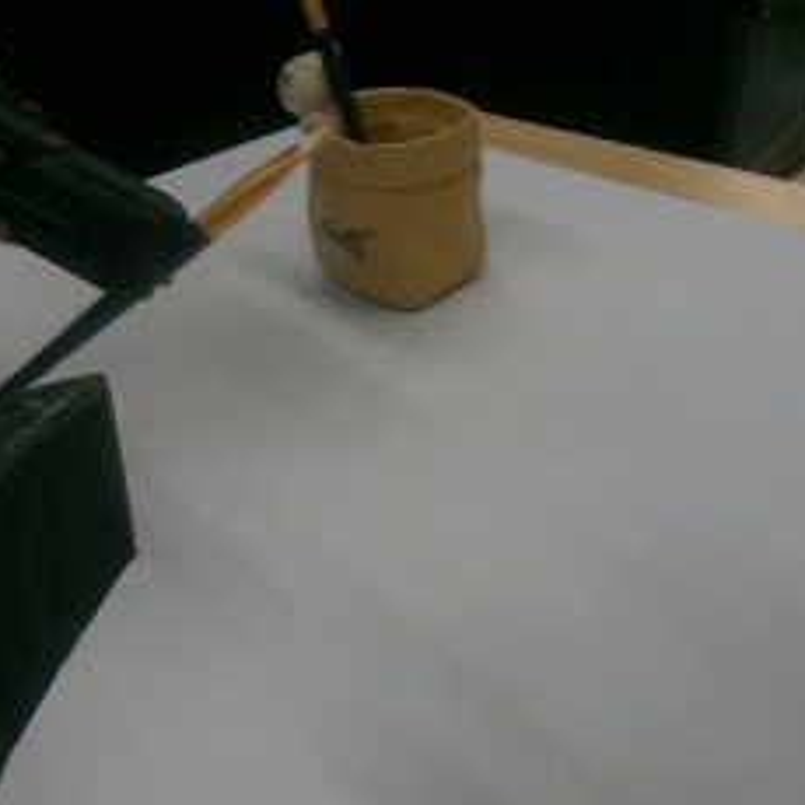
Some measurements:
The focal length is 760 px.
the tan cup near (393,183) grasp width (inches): 2.9
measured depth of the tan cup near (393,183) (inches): 12.1
